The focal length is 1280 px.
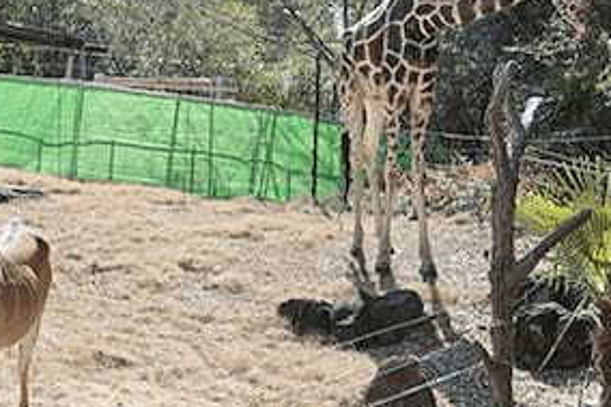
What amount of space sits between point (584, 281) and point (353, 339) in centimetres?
413

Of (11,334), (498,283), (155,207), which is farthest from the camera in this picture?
(155,207)

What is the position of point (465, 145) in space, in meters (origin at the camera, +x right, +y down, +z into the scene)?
(2.66, -0.98, 21.52)

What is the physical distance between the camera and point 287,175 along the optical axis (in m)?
20.8

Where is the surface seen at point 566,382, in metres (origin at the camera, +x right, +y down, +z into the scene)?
(1.80, 1.23, 9.07)

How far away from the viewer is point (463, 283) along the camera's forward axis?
11692 millimetres

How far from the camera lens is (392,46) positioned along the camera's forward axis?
12244 millimetres

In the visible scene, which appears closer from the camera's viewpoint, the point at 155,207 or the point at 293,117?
the point at 155,207

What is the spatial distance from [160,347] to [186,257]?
2.73m

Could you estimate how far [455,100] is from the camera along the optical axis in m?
22.0

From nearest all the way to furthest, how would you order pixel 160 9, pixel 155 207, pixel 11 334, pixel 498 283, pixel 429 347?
pixel 498 283, pixel 11 334, pixel 429 347, pixel 155 207, pixel 160 9

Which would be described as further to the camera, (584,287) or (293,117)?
(293,117)

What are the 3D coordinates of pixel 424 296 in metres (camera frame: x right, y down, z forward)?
(1.03, 0.80, 11.22)

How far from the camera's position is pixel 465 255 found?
499 inches

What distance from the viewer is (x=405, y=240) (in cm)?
1349

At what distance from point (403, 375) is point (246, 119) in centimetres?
1279

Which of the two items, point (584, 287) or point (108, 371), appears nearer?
point (584, 287)

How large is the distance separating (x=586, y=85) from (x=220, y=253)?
625 centimetres

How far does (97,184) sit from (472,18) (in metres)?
7.94

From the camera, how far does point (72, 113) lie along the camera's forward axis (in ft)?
67.5

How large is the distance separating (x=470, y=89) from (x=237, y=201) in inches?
231

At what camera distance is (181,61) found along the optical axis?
3285 cm

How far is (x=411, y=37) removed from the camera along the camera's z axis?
12.3m
